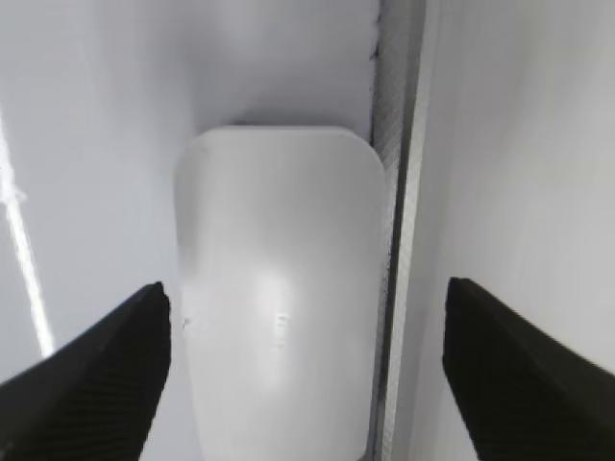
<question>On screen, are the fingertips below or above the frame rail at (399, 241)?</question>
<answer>Below</answer>
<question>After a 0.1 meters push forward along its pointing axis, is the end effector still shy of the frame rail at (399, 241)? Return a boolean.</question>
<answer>False</answer>
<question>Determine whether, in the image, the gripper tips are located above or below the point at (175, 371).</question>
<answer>Above</answer>
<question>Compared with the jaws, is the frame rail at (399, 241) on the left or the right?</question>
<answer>Right</answer>
